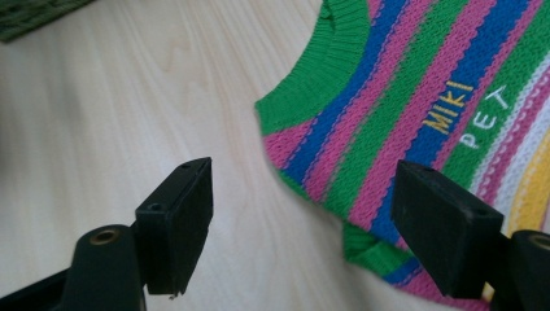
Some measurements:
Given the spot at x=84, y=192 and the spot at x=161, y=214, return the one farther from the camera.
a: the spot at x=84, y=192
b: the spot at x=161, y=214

a

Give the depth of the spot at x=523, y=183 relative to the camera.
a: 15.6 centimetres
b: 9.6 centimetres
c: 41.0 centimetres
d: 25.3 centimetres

a

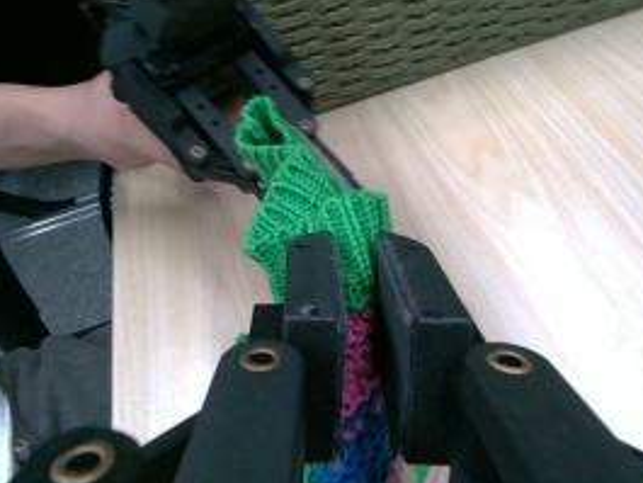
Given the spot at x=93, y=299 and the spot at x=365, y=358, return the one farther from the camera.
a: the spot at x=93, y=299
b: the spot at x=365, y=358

a

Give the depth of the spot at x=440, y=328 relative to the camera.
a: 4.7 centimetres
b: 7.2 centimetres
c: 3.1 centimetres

b

